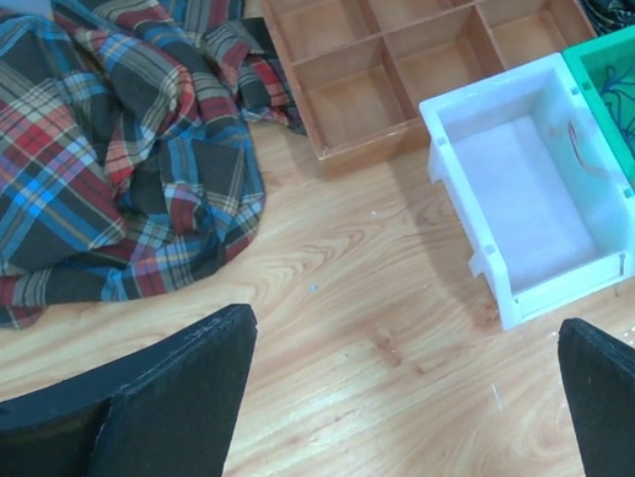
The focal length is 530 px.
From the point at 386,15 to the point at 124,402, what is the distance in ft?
1.60

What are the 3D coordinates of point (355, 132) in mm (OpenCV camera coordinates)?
(35, -94, 477)

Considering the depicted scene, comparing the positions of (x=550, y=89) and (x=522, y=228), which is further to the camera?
(x=522, y=228)

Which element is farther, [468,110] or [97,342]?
[97,342]

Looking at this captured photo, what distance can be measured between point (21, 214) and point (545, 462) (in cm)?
45.0

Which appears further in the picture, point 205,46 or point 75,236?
point 205,46

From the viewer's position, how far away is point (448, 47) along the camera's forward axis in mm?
486

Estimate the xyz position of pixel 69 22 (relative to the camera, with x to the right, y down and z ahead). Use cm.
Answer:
(-21.9, -19.3, 52.2)

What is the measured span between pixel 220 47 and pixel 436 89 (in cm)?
19.0

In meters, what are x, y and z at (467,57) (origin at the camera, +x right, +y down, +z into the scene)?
(0.139, -0.168, 0.480)

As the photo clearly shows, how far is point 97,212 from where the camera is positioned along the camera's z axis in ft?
1.45

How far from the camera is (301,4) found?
1.675ft

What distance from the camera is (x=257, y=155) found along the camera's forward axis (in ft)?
1.61

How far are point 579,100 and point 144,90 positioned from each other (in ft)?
1.14

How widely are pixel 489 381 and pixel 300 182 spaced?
0.23 m

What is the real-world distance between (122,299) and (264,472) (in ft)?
0.58

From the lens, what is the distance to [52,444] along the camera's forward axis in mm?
72

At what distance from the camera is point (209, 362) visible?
0.12 meters

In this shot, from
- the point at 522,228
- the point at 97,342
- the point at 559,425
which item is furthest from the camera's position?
the point at 97,342

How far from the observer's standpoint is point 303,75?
0.47 meters

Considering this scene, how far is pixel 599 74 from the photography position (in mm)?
428

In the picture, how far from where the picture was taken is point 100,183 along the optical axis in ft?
1.46

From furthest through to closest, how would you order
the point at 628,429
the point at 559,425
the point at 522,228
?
1. the point at 522,228
2. the point at 559,425
3. the point at 628,429
